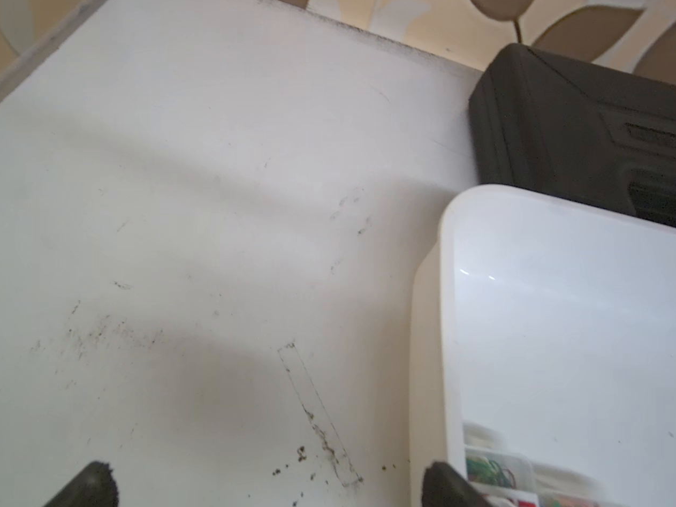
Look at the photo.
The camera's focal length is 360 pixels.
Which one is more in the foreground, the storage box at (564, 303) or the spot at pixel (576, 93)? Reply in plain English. The storage box at (564, 303) is the nearer one.
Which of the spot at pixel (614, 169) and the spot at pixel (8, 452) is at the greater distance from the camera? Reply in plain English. I think the spot at pixel (614, 169).
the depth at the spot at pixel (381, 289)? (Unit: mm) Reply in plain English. Approximately 274 mm.
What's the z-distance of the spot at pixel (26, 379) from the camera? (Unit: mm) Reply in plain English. Depth: 171 mm.
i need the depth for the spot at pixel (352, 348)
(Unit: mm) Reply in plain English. About 243 mm.
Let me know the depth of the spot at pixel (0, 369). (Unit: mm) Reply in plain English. I'd estimate 169 mm.
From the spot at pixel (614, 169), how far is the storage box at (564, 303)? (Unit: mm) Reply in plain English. Straight line: 97 mm.
